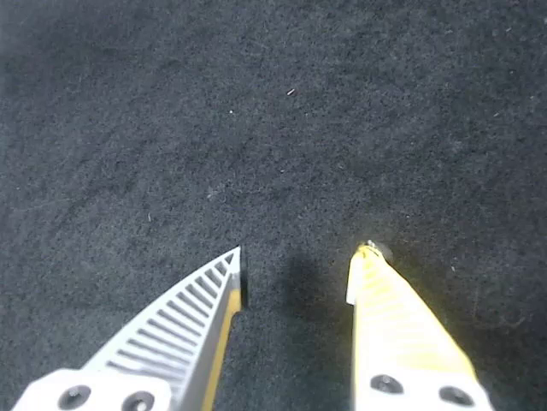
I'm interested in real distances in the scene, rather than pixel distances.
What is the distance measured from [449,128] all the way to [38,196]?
16.1 cm

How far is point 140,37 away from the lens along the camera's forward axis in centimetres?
16.4

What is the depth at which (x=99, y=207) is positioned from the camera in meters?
0.16

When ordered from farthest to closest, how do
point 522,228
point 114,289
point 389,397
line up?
point 114,289 > point 522,228 > point 389,397

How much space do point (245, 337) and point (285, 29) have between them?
0.12 meters

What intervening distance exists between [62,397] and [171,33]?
139 mm

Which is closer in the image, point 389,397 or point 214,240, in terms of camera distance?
point 389,397

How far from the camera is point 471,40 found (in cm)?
13.8

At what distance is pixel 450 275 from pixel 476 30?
0.283 feet

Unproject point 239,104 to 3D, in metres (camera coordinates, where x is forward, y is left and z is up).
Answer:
(0.151, 0.010, 0.037)

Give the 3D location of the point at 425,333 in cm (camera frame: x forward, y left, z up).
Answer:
(8.8, -3.6, -3.0)

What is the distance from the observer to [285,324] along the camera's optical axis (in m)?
0.14

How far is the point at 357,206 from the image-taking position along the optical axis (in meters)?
0.14

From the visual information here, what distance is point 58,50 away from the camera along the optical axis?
17.1 cm

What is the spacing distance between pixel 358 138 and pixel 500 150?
4.6 centimetres

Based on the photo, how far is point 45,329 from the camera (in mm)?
152

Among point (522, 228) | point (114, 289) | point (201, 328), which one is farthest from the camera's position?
point (114, 289)

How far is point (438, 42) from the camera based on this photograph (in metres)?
0.14

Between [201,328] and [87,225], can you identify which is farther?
[87,225]

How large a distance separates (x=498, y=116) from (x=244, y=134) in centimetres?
8.9

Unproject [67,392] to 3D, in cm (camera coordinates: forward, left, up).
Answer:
(7.0, 3.6, -3.5)

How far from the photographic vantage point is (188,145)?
0.15 meters

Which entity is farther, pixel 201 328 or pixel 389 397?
pixel 201 328
